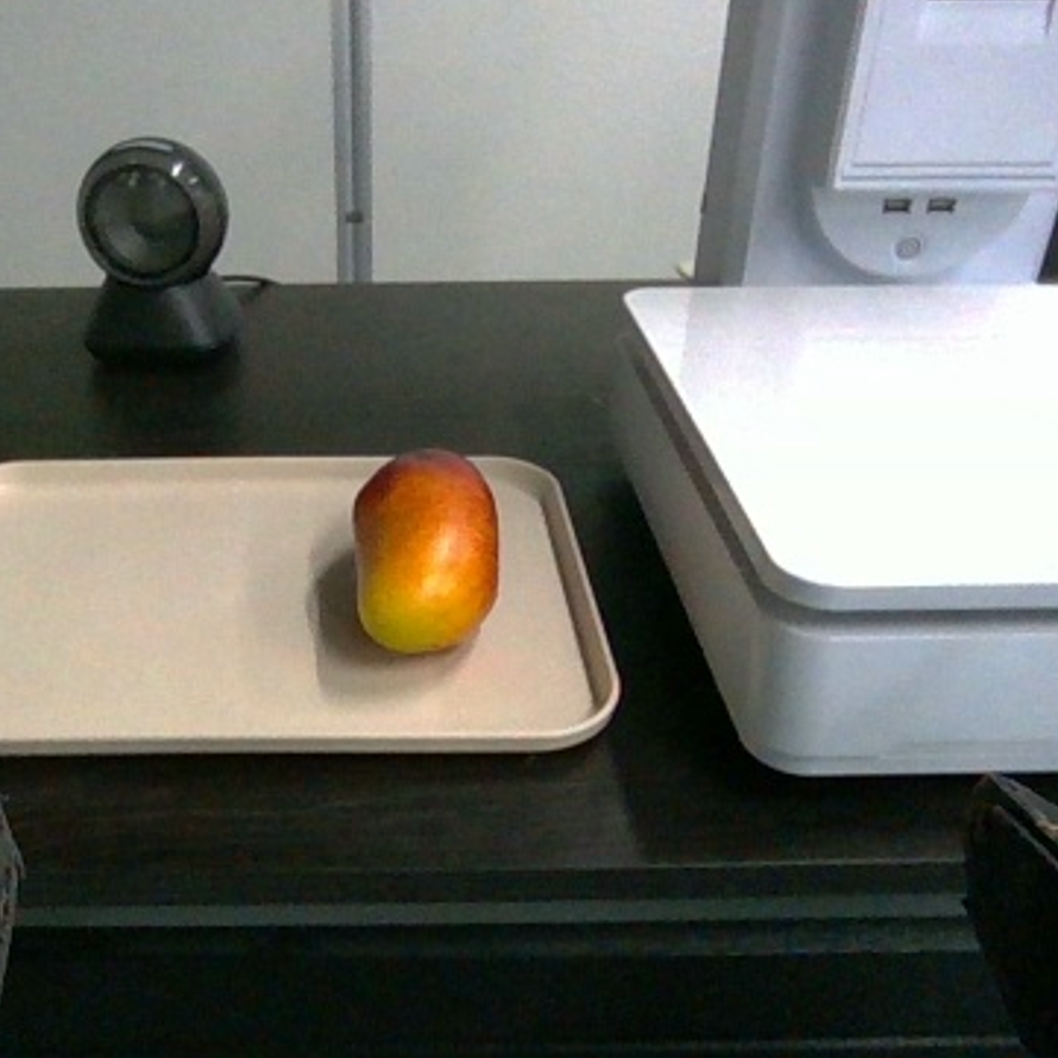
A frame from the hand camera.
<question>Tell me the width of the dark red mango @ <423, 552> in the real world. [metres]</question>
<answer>0.058 m.</answer>
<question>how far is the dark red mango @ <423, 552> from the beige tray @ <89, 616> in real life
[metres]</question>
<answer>0.151 m.</answer>
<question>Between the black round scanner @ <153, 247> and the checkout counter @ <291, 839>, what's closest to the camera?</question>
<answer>The checkout counter.</answer>
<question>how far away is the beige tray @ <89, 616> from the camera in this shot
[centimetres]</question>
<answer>50.0 cm.</answer>
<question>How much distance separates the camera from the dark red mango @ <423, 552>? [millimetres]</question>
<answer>451 mm.</answer>
